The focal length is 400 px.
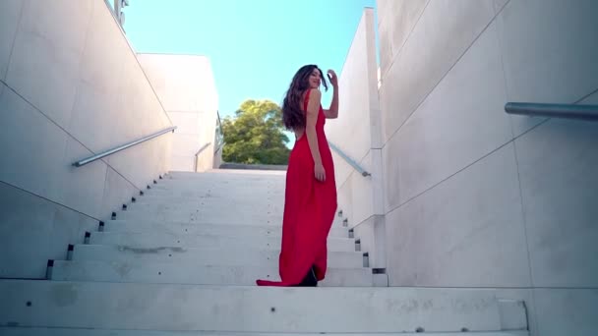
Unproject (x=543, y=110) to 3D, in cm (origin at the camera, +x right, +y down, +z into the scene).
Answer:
(82, -19, 136)

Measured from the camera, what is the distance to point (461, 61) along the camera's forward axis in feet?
7.28

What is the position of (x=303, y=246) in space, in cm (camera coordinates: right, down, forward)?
(2, 43, 222)

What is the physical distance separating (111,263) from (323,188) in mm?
1519

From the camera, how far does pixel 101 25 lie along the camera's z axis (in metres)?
3.64

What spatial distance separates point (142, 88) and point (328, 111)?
3.05 m

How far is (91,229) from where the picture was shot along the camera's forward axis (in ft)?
11.6

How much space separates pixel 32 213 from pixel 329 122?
4058mm

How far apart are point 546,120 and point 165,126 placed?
568 cm

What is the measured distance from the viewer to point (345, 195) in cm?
450

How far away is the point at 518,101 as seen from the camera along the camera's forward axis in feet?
5.50

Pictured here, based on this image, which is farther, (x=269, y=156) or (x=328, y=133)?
(x=269, y=156)

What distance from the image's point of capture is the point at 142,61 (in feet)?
31.8

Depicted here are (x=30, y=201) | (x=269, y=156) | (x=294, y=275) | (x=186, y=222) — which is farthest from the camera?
(x=269, y=156)

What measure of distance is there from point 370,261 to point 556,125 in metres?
2.14

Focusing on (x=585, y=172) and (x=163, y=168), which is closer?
(x=585, y=172)

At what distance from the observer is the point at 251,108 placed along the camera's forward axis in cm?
1828

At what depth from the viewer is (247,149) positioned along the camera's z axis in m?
17.1

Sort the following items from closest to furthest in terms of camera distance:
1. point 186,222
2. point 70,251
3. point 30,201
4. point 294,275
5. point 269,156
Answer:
point 294,275
point 30,201
point 70,251
point 186,222
point 269,156

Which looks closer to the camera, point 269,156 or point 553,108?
point 553,108

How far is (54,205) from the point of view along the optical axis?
2.90 m

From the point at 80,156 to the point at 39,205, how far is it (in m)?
0.69

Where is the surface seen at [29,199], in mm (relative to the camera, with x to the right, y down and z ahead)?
(-1714, 204, 2568)
